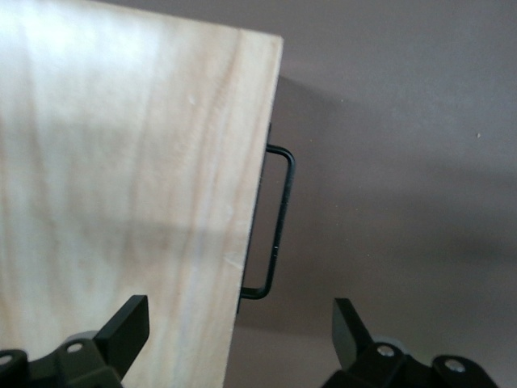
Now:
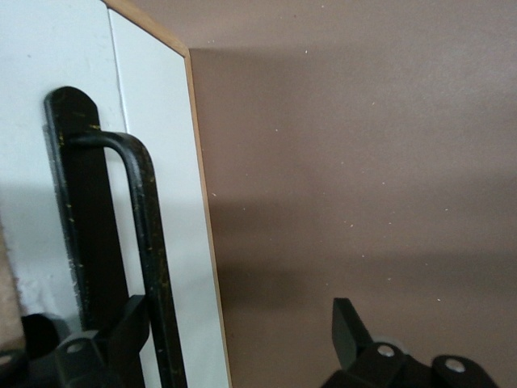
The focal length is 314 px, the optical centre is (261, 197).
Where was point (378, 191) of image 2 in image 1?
[355, 190]
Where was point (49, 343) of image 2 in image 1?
moved
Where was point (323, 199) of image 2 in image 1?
[325, 187]
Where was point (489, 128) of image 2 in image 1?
[418, 172]
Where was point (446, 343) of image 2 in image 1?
[364, 278]
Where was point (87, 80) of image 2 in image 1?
[268, 114]
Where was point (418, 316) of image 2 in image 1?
[355, 261]
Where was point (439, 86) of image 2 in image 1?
[403, 143]
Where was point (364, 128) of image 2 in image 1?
[359, 153]
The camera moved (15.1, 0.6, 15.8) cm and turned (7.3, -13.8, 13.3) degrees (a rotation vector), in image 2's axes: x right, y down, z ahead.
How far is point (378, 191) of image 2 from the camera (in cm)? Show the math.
In image 1: (355, 190)
Lens distortion: small
With the camera's turn undone = (355, 190) rotated by (-7.3, 13.8, -13.3) degrees = (445, 198)
Shift in x = 445 - 378 = 67 px
Pixels from centre = 445 - 261 = 184 px
Depth = (focal length · move right - pixels from centre · move ahead) / shift = (314 · 15.1 - 184 · 15.8) / 67 = (4741.4 - 2907.2) / 67 = 1834.2 / 67 = 27.4 cm
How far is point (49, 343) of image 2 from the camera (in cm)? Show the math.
In image 1: it moved, so can't triangulate
Depth by eye ≈ 12.0 cm
